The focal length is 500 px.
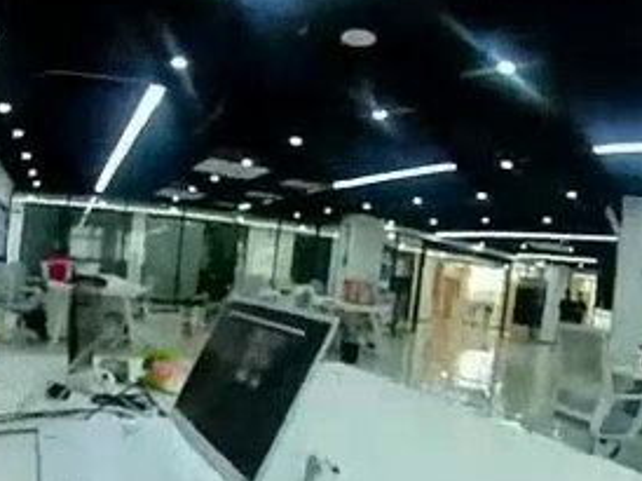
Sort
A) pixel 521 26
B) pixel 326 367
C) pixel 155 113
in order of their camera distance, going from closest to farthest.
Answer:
1. pixel 326 367
2. pixel 521 26
3. pixel 155 113

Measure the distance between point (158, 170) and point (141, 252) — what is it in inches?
38.29

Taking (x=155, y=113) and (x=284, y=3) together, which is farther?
(x=155, y=113)

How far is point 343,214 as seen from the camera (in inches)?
210.80

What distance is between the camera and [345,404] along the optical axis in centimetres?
112.7

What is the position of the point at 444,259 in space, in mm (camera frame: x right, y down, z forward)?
(1284, 166, 5074)

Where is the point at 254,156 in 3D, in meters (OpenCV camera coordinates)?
(-0.686, -0.905, 5.154)

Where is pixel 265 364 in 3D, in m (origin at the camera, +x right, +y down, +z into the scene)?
(-0.075, 0.168, 0.654)

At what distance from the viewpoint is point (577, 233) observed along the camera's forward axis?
4.978 meters

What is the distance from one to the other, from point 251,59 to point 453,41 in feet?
4.861

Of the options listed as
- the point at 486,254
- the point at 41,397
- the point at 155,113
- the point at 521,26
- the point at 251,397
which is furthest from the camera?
the point at 486,254

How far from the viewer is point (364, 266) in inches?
201.38

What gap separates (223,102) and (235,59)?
0.730 metres

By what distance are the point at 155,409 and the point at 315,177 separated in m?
4.540

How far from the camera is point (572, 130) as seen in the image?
3.752 meters

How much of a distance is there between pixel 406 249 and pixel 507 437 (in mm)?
4243

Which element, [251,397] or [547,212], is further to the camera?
[547,212]

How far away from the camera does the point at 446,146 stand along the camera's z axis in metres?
4.611

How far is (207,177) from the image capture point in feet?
17.874

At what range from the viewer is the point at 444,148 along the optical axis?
4652 millimetres

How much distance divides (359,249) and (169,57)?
2695 millimetres

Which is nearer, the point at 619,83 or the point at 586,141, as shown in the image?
the point at 619,83

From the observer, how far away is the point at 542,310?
15.154ft
